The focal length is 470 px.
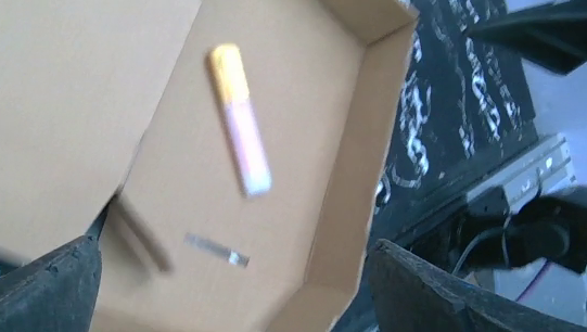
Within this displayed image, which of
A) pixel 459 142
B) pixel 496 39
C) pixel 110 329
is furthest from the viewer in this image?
pixel 459 142

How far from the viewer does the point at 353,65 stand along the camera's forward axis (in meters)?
0.47

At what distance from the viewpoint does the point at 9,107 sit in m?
0.24

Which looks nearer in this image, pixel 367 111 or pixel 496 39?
pixel 496 39

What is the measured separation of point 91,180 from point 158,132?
95 mm

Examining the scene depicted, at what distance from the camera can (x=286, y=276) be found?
0.39 metres

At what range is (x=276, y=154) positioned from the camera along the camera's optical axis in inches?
15.84

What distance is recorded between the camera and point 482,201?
0.58m

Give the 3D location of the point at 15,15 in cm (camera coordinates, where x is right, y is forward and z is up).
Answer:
(-15.7, 25.2, 8.5)

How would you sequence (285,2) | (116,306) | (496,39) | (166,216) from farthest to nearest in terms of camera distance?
(285,2), (496,39), (166,216), (116,306)

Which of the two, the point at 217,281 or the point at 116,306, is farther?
the point at 217,281

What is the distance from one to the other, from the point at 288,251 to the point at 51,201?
0.21 meters

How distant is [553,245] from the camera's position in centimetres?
44.7

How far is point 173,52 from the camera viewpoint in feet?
0.95

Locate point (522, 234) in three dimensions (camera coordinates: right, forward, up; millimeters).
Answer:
(215, 467, -66)

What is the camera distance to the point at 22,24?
25.3 centimetres

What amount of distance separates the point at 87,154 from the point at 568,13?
1.025 feet

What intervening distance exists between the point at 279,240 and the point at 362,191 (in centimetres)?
8.0

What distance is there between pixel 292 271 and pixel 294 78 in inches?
6.67

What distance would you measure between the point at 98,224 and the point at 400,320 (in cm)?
24.0

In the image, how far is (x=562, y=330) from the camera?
8.2 centimetres

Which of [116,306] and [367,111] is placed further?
[367,111]

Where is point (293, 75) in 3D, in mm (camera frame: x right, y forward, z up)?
(-1, 424, 80)
